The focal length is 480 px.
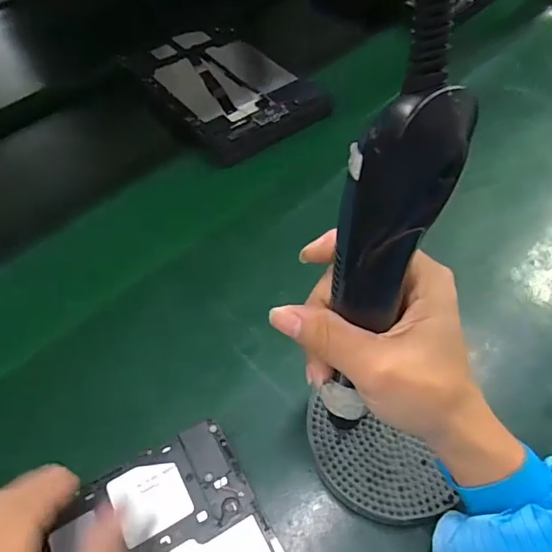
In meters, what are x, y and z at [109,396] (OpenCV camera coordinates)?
(-0.121, 0.088, 0.353)

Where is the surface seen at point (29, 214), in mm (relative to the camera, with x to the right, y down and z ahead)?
(-352, -88, 690)

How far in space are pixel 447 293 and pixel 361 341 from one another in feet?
0.163

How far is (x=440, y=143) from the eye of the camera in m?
0.159

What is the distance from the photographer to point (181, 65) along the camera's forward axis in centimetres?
58.9

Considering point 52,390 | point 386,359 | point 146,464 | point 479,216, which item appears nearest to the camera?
point 386,359

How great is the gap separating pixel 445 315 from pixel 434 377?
0.100 feet

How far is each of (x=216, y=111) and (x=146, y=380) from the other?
0.306m

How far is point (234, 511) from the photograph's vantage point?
0.284m

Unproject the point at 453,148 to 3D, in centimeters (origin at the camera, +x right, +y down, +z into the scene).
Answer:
(5.9, -4.3, 16.2)

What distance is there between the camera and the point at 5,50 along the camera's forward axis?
41.50 inches

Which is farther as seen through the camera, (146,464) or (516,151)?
(516,151)

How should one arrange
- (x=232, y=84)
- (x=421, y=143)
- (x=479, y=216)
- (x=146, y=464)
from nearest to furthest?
(x=421, y=143) < (x=146, y=464) < (x=479, y=216) < (x=232, y=84)

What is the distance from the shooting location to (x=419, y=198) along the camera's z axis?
0.566 feet

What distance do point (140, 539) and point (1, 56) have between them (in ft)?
3.703

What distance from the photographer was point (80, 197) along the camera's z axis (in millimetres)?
701

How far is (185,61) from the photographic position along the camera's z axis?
0.593 metres

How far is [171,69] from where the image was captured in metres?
0.586

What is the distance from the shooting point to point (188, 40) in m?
0.626

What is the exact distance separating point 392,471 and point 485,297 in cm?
18.9

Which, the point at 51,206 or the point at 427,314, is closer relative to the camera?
the point at 427,314

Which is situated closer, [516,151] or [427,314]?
[427,314]
